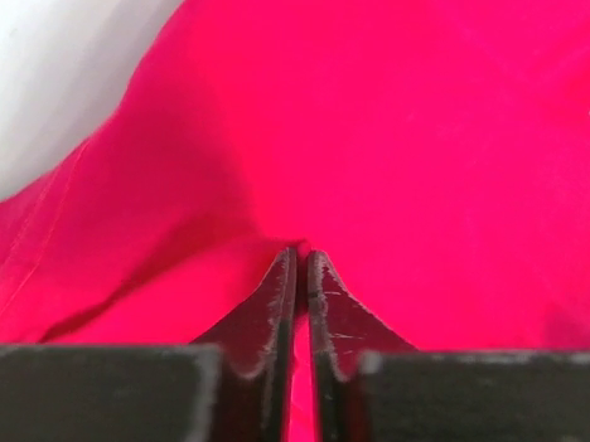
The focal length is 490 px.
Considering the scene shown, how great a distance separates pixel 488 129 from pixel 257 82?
0.13m

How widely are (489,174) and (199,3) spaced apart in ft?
0.56

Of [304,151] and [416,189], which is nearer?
[304,151]

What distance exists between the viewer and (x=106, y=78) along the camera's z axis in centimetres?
16.8

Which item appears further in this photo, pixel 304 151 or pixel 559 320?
pixel 559 320

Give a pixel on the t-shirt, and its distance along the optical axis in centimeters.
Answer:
(404, 88), 21.8 centimeters

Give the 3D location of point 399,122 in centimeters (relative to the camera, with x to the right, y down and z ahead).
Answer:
(4.7, -4.5, 22.2)

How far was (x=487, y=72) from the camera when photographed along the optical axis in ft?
0.78

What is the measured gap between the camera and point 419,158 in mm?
233

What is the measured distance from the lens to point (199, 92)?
16.8 cm

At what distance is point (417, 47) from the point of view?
21.5 centimetres

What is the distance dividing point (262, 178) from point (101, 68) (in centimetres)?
6.9

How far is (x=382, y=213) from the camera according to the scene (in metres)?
0.23

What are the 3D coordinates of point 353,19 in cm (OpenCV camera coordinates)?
(2.4, -8.1, 19.4)

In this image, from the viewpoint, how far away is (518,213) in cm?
27.2

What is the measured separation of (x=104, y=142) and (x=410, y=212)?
14.3 centimetres

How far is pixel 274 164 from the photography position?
193 millimetres

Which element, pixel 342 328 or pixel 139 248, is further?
pixel 139 248
